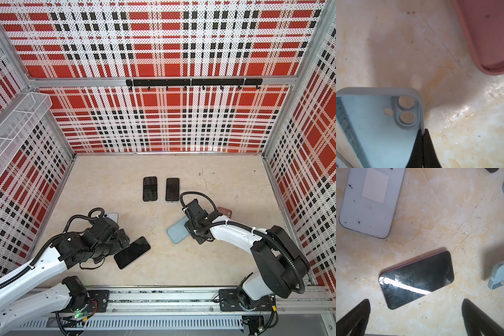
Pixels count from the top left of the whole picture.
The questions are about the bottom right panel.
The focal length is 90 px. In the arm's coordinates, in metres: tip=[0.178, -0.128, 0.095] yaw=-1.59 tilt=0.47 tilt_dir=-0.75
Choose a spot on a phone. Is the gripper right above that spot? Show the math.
Phone: at (417, 280)
Going straight down, the gripper lands at: (400, 275)
Error right in the image ≈ 0.033 m
Error up in the image ≈ -0.012 m
Image right, in the arm's axes = (cos(yaw), sin(yaw)) = (cos(-1.59), sin(-1.59)) = (-0.019, -1.000)
Image up, in the arm's axes = (-sin(yaw), cos(yaw)) = (1.000, -0.019)
Move = error right * image right + error up * image up = 0.033 * (-0.019, -1.000) + (-0.012) * (1.000, -0.019) = (-0.013, -0.033) m
Target = tip + move = (0.178, -0.128) + (-0.013, -0.033) = (0.165, -0.161) m
Length of the move = sqrt((-0.013)^2 + (-0.033)^2) = 0.035 m
Lined up (within 0.02 m)? 0.035 >= 0.02, so no
